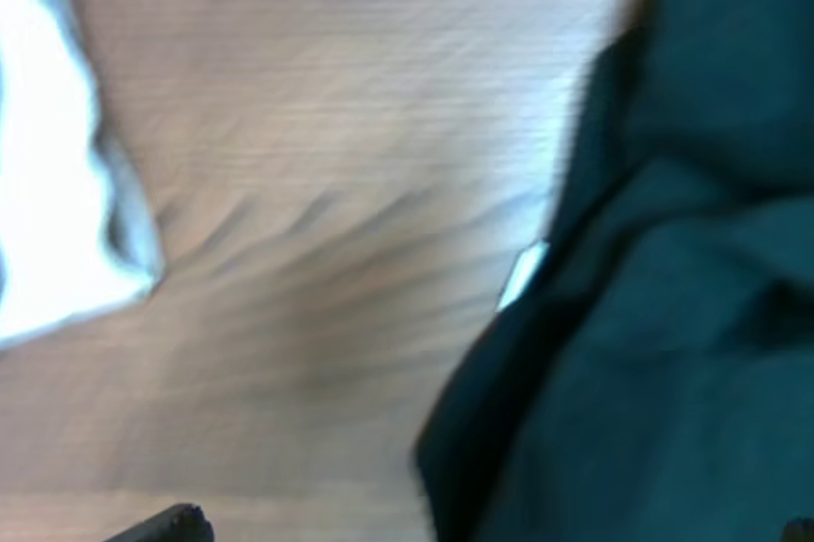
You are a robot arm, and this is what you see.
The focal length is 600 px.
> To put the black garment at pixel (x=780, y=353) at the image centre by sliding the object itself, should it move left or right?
Left
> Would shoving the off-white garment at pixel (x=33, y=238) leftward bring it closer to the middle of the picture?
No
